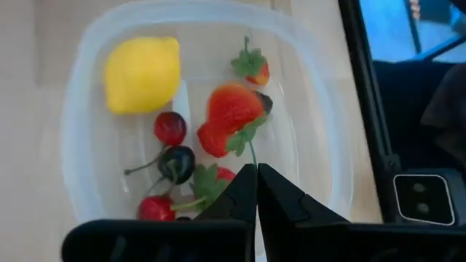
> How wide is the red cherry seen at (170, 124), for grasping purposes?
~0.020 m
